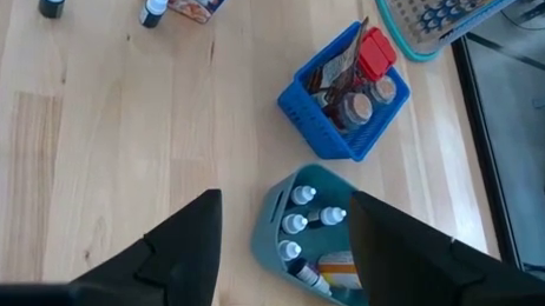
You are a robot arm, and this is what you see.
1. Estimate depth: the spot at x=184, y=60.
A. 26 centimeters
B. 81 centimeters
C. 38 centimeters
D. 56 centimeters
C.
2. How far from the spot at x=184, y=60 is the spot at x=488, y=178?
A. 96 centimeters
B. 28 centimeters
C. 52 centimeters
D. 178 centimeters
C.
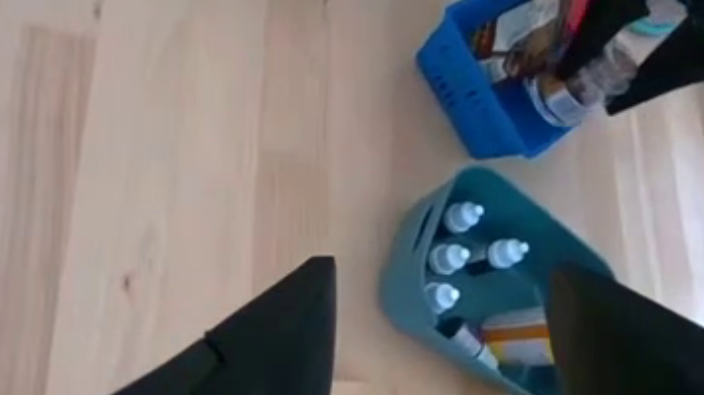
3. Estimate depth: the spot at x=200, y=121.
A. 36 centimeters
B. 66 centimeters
A.
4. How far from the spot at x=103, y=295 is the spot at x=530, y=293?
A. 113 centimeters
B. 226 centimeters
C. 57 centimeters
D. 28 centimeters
D.
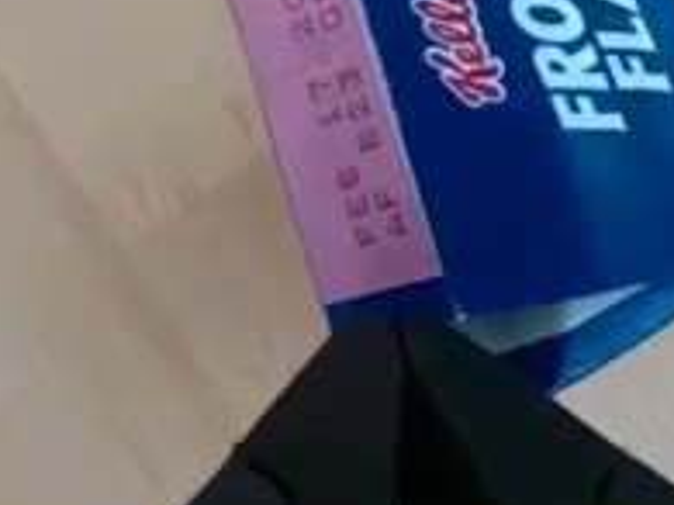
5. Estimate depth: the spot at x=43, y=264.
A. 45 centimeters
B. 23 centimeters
B.
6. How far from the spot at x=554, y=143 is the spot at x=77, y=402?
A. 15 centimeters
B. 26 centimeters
A.
